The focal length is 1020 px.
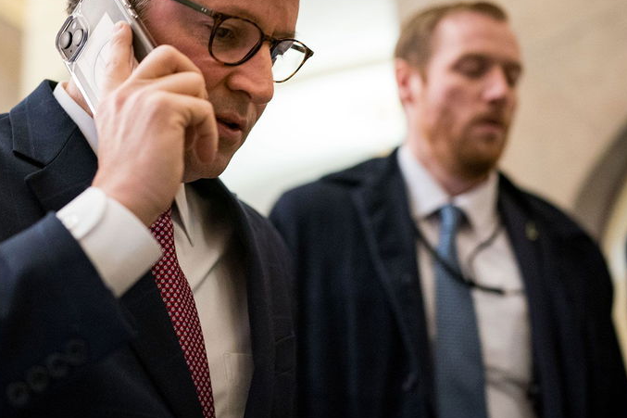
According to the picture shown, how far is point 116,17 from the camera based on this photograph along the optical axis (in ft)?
5.00

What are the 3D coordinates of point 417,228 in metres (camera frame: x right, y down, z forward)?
(0.29, 0.05, 2.91)

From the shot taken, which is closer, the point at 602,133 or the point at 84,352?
the point at 84,352

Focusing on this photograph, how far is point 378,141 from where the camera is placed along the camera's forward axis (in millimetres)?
12345

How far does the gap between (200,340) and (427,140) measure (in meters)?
1.71

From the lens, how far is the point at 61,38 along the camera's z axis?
5.25 ft

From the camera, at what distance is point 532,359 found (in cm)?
275

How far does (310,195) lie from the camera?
292 cm

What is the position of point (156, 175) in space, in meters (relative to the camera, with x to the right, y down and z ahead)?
(-0.19, -0.04, 1.23)

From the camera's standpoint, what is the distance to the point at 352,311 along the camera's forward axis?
8.88ft

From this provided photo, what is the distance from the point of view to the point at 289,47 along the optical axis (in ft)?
5.64

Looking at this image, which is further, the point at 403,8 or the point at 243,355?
the point at 403,8

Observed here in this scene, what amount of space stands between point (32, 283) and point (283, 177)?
12.2 meters

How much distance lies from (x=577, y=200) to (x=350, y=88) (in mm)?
6487

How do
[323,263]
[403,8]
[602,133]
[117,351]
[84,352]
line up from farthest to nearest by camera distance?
[403,8] → [602,133] → [323,263] → [117,351] → [84,352]

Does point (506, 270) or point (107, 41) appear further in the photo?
point (506, 270)

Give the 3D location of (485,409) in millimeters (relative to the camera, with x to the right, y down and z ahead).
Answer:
(432, 503, 2631)

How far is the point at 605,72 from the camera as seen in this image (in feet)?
15.5

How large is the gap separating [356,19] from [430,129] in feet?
22.4

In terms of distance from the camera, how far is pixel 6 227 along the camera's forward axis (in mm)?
1410

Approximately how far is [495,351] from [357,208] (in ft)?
1.79

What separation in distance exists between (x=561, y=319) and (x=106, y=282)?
1.83 meters

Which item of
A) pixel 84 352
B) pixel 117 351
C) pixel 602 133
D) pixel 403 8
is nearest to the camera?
pixel 84 352
